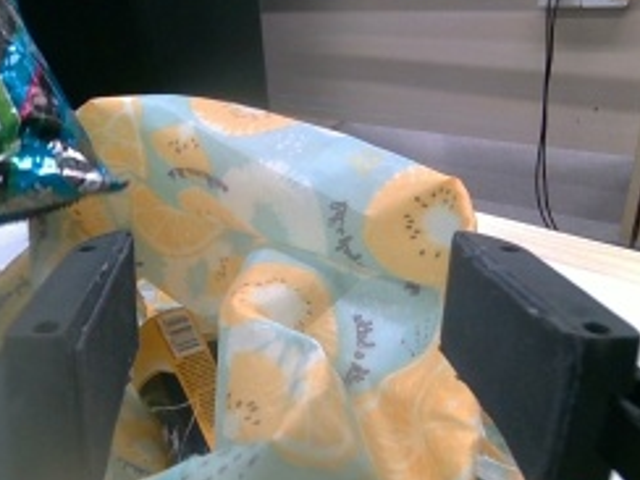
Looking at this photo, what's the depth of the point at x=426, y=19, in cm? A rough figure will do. approx. 150 cm
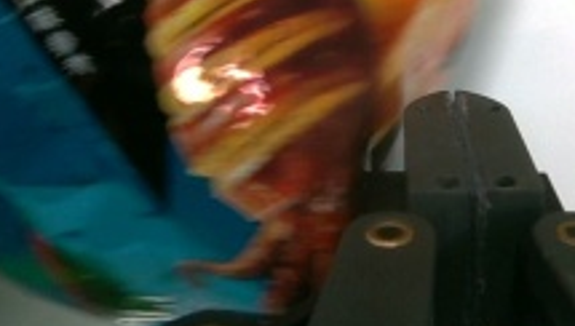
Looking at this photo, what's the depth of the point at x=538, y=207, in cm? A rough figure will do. approx. 7 cm
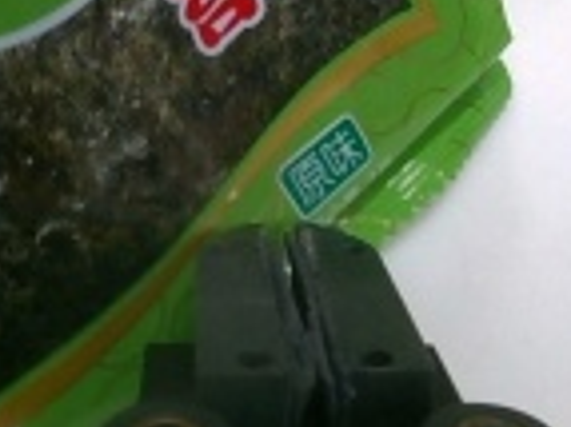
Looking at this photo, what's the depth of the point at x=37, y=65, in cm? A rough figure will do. approx. 9 cm
